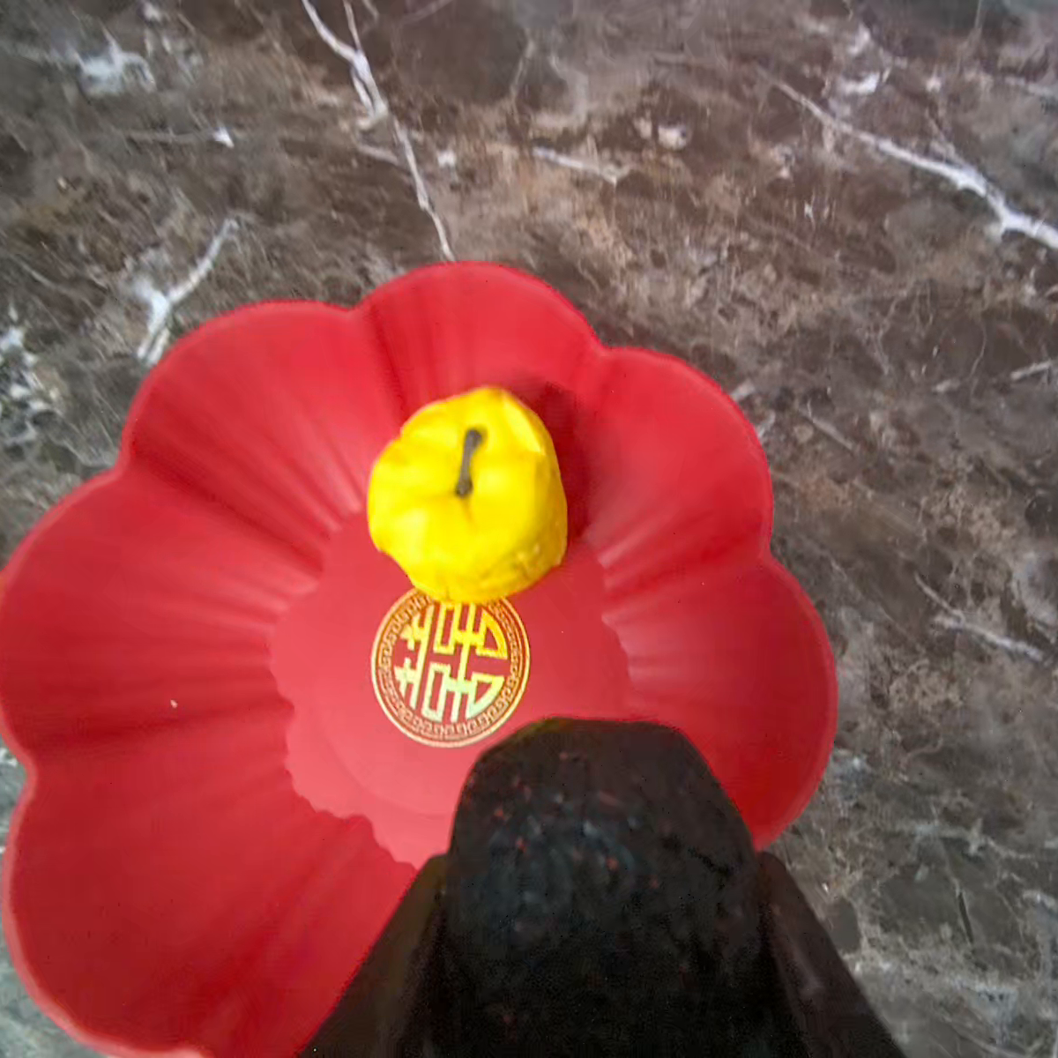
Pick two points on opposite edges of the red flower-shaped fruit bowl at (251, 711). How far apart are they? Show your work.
Actual size ≈ 23.8 cm
Edges: (24, 789), (764, 461)
Size in pixels = √((764 - 24)² + (789 - 461)²) = 809 px
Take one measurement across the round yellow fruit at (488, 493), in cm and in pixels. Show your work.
Actual size ≈ 5.9 cm
Edges: (369, 524), (559, 476)
Size in pixels = √((559 - 369)² + (524 - 476)²) = 196 px
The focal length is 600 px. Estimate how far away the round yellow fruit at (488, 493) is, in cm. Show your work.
Depth = focal length × actual size / size in pixels = 600 × 5.9 / 196 = 18.1 cm
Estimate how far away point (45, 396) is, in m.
0.240
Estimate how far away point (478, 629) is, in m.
0.229
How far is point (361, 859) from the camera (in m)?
0.205
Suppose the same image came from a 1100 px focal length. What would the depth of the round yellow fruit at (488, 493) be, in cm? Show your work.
Depth = focal length × actual size / size in pixels = 1100 × 5.9 / 196 = 33.1 cm
